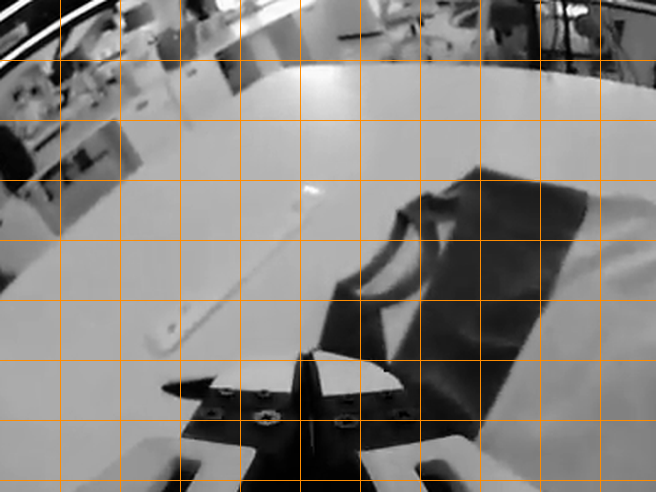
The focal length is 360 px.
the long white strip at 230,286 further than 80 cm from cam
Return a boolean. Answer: false
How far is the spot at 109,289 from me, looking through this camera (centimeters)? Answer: 49.2
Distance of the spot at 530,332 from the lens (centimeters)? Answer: 25.7
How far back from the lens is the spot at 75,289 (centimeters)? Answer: 52.4
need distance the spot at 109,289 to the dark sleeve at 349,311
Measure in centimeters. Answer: 39.8
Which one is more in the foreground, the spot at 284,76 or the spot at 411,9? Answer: spot at 284,76
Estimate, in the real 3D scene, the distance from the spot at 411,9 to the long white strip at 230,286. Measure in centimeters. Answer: 316.2
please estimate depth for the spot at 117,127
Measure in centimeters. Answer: 184.2
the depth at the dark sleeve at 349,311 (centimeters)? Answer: 33.0
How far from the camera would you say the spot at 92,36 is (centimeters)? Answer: 415.1
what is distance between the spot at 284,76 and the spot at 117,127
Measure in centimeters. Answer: 149.3
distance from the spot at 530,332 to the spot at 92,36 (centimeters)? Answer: 651.5
